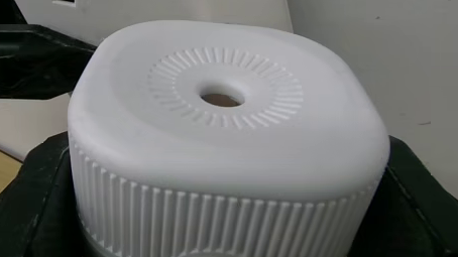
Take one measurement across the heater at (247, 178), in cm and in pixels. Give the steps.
Physical size ≈ 5.2 cm
Endpoints: (73, 178), (380, 178)
Apparent size = 380 − 73 = 307 px
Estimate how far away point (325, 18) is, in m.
0.17
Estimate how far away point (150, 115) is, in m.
0.07
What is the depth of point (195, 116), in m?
0.07
